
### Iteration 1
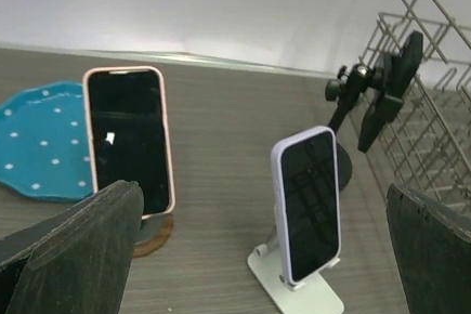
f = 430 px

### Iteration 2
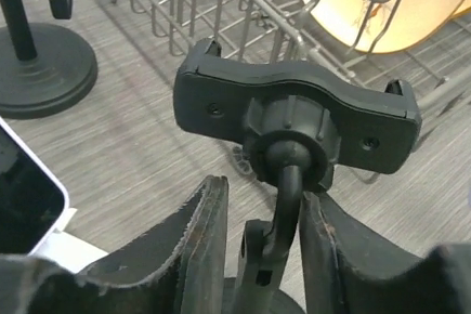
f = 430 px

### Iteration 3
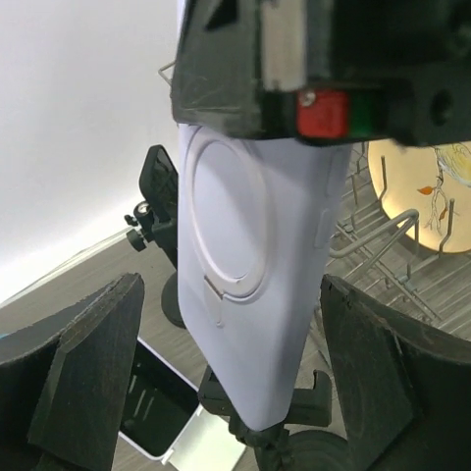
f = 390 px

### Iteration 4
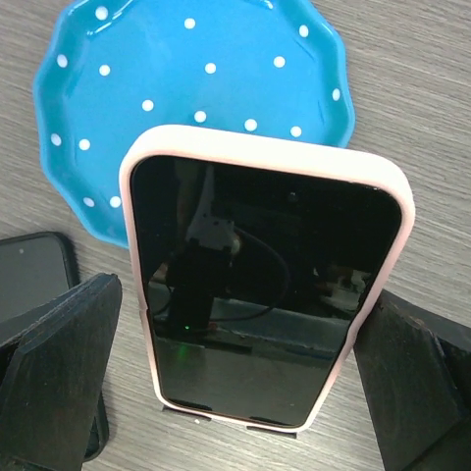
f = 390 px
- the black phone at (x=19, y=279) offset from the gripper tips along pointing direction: 5.7 cm
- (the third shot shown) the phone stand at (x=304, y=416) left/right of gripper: right
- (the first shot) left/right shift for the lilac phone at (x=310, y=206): right by 4.1 cm
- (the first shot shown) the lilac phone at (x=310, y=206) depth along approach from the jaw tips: 13.1 cm
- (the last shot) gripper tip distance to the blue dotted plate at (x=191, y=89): 15.4 cm
